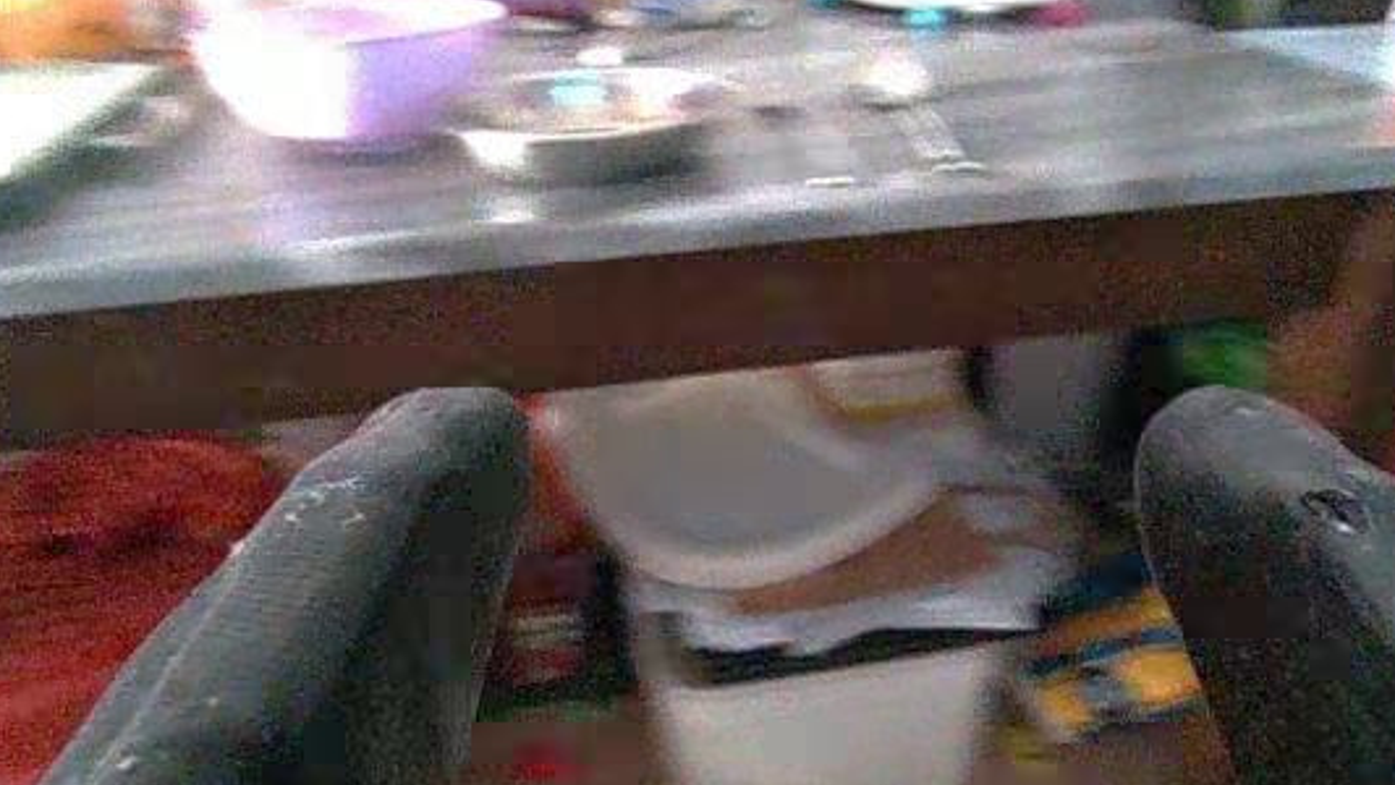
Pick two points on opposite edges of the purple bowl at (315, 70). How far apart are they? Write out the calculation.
Real span ≈ 13.1 cm
Edge pixels: (202, 70), (477, 70)
Span in pixels = 477 - 202 = 275 px
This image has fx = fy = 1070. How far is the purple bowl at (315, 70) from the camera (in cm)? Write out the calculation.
Distance from the camera = focal length · real span / span in pixels = 1070 · 13.1 / 275 = 51.0 cm
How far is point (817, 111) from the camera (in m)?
0.581
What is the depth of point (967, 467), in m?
1.051
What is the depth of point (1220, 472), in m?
0.086
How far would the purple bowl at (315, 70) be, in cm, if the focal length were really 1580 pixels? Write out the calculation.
Distance from the camera = focal length · real span / span in pixels = 1580 · 13.1 / 275 = 75.3 cm
